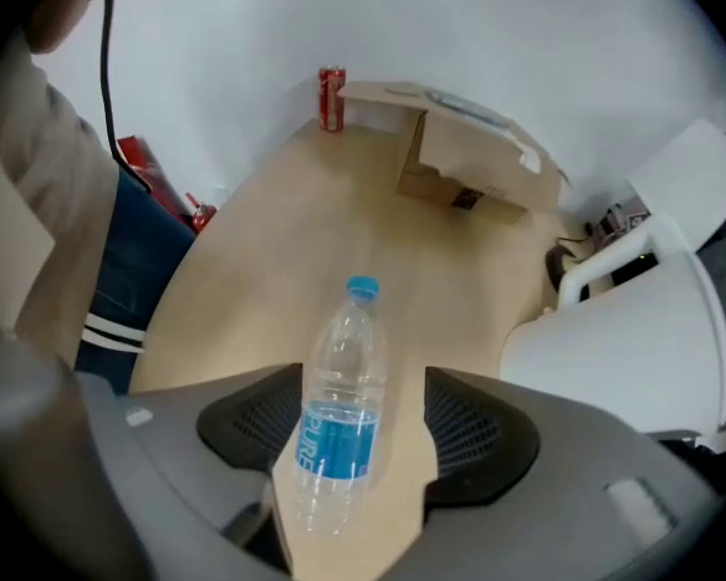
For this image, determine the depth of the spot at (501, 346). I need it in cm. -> Its depth is about 24.2 cm.
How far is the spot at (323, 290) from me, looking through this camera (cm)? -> 24.6 cm.
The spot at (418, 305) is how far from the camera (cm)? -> I'd say 25.2 cm.
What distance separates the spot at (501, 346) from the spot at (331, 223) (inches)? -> I'd say 12.8 in.
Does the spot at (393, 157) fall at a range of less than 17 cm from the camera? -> Nope
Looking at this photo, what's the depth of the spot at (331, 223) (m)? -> About 0.286 m from the camera.
